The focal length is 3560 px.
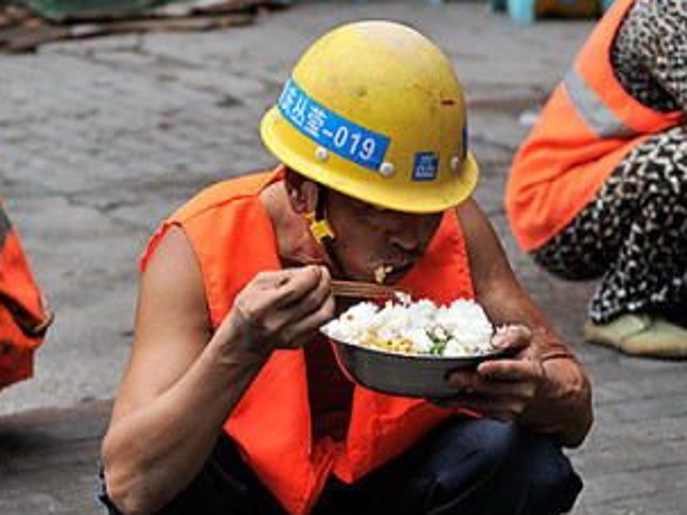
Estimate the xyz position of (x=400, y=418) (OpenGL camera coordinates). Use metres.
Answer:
(0.09, -0.25, -5.53)

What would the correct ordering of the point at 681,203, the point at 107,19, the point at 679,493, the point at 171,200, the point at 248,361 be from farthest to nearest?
the point at 107,19 → the point at 171,200 → the point at 681,203 → the point at 679,493 → the point at 248,361

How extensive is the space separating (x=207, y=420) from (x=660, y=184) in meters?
4.11

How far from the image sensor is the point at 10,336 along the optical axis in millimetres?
7855

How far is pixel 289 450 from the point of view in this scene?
213 inches

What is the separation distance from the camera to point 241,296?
4841mm

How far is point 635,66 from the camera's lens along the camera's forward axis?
917 centimetres

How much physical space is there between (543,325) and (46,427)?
2867 millimetres

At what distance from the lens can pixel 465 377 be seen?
4958 millimetres

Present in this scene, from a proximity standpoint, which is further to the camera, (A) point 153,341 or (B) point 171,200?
(B) point 171,200

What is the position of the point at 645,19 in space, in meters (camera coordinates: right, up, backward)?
(0.76, 0.60, -9.02)

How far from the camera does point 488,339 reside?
5069 mm

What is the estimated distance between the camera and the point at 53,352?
9.67 meters

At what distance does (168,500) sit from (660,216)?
13.2 ft

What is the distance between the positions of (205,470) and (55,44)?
12120 mm

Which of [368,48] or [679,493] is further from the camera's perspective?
[679,493]

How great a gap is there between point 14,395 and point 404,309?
420cm

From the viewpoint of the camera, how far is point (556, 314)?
33.4 feet

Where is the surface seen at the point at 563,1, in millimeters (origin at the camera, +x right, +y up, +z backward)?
(1161, 1353, -18857)

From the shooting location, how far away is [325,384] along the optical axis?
5.75 meters

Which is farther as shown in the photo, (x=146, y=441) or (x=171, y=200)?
(x=171, y=200)

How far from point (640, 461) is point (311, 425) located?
237 centimetres

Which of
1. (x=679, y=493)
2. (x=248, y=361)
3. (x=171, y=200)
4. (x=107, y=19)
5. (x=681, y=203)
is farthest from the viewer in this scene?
(x=107, y=19)
